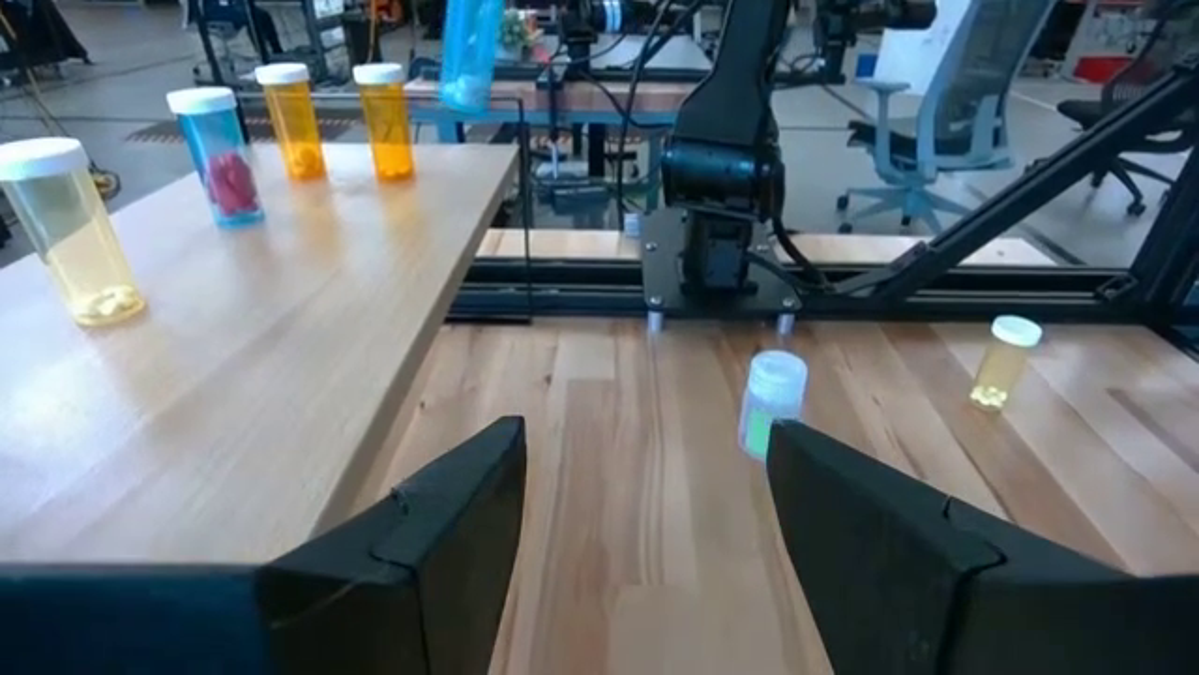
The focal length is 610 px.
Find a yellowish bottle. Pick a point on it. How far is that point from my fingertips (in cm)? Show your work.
Where the fingertips would meet: pixel (659, 448), depth ≈ 11.0 cm
Yellowish bottle: pixel (281, 77), depth ≈ 32.5 cm
Forward = object depth - fingertip depth = 32.5 - 11.0 = 21.5 cm
Right of the fingertips ≈ -18.4 cm
Down from the fingertips ≈ -16.2 cm
Total distance = sqrt(forward^2 + right^2 + down^2) = sqrt(21.5^2 + (-18.4)^2 + (-16.2)^2) = 32.6 cm
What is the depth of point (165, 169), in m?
2.97
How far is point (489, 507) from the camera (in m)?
0.08
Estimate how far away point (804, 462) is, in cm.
9.1
